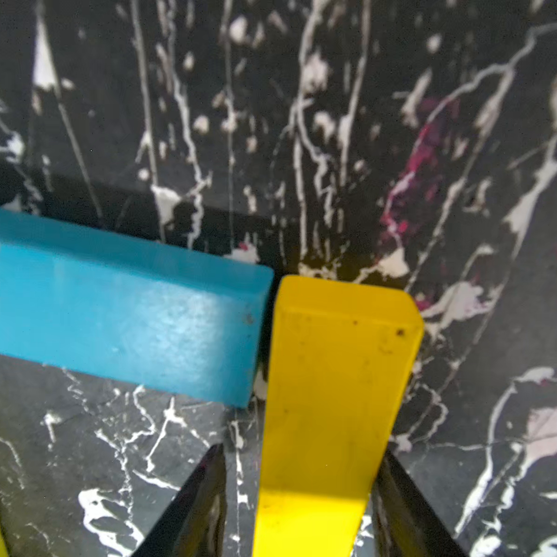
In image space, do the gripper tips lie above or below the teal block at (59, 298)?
below

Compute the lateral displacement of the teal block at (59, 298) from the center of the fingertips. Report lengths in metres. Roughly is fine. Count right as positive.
-0.05

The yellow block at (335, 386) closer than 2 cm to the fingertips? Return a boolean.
false

